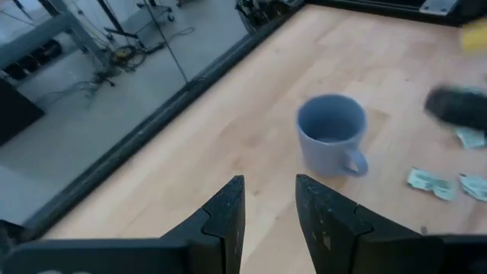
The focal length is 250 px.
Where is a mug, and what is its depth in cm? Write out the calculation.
Position in the image: (332, 119)
Opposite edges: (330, 94), (333, 175)
Span in the image = √((333 - 330)² + (175 - 94)²) = 81 px
Physical span ≈ 11.7 cm
Depth = focal length × physical span / span in the image = 250 × 11.7 / 81 = 36.1 cm
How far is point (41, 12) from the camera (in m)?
2.344
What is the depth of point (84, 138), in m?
1.962
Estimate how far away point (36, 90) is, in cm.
256.3
